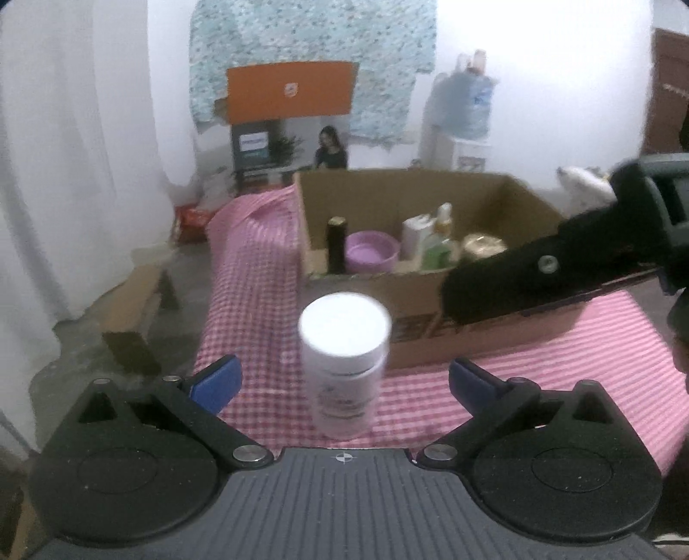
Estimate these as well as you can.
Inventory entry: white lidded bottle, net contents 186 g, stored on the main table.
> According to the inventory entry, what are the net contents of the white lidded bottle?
186 g
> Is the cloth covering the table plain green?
No, it is pink and white.
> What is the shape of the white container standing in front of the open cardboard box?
The white container is cylindrical.
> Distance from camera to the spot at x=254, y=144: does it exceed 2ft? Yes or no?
Yes
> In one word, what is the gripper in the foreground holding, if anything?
Nothing
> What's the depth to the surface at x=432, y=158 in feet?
It's 5.7ft away.
